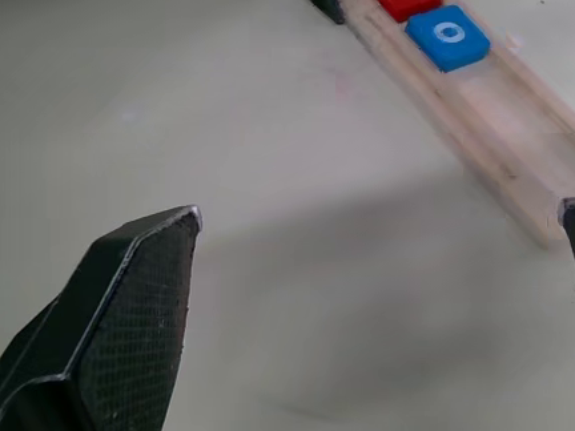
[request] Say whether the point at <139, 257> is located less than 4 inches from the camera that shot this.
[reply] Yes
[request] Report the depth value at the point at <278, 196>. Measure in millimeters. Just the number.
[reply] 202
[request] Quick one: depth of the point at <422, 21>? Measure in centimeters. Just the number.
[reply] 24.9
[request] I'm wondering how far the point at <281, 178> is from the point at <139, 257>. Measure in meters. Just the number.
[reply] 0.133
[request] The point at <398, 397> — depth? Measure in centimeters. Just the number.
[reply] 16.5
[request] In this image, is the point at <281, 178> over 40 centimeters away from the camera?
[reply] No
